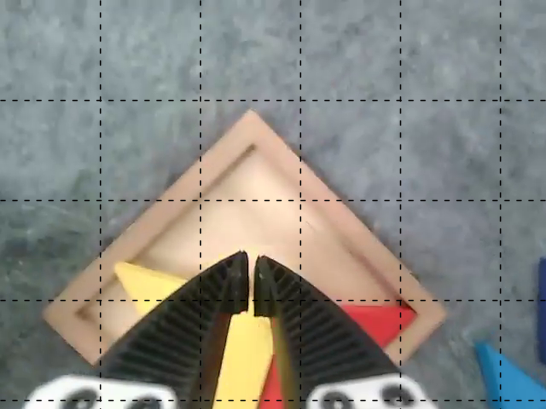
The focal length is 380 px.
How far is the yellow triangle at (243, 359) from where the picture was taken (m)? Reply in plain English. 0.157m from the camera.
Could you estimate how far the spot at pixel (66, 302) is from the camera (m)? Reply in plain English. Looks like 0.157m.
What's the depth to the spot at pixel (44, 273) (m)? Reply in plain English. Roughly 0.162m.
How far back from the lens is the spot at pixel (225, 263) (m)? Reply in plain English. I'd say 0.122m.
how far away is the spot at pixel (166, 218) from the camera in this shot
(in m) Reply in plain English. The spot at pixel (166, 218) sits about 0.158m away.
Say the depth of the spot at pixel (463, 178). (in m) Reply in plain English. 0.175m from the camera.
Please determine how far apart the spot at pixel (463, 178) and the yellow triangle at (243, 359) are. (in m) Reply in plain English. Estimated: 0.125m.
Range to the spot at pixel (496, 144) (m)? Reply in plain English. It's about 0.176m away.
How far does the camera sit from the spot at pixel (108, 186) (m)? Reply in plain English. Around 0.164m.
